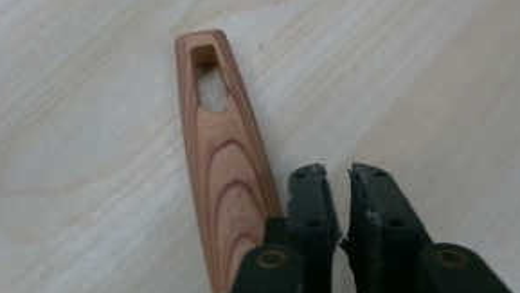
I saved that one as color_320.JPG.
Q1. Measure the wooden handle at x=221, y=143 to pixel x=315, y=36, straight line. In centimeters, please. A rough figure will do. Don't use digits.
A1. five centimetres

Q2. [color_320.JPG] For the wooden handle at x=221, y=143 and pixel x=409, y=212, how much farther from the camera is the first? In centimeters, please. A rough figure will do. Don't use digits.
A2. four centimetres

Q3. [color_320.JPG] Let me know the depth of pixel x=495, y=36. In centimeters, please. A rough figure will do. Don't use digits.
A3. fourteen centimetres

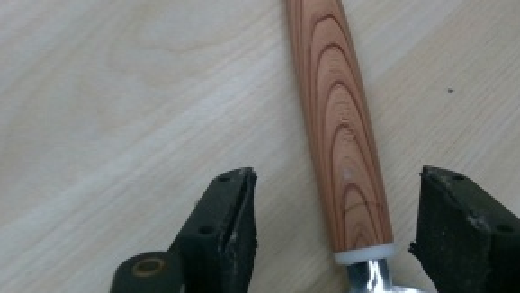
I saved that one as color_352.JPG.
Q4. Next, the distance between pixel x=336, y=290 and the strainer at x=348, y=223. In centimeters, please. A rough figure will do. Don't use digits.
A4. three centimetres

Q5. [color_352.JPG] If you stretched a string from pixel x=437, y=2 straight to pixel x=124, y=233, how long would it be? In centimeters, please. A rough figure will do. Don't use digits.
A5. fifteen centimetres

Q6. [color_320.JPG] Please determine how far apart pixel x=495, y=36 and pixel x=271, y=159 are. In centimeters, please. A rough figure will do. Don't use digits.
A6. ten centimetres

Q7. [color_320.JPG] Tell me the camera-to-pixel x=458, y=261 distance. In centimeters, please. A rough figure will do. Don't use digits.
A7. six centimetres

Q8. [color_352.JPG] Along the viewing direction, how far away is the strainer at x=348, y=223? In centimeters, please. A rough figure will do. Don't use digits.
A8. twelve centimetres

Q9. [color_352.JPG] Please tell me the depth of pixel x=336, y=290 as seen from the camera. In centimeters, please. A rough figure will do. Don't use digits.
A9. thirteen centimetres

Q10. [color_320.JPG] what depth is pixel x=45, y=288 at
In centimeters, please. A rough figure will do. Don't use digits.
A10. twelve centimetres

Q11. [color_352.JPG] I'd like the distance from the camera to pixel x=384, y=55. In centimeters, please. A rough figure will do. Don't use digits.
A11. fifteen centimetres

